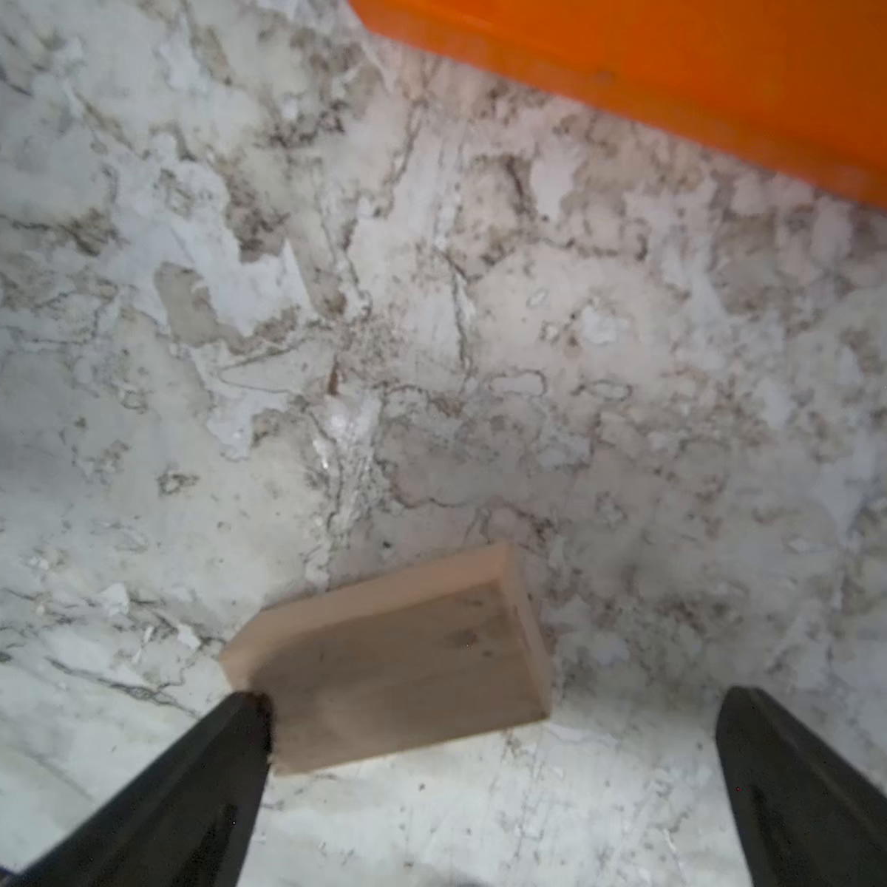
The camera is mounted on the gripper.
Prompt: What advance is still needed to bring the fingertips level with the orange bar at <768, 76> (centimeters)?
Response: 1.3 cm

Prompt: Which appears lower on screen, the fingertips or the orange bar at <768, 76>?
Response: the fingertips

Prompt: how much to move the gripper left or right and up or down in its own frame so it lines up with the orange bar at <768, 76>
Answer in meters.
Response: right 0.035 m; up 0.098 m

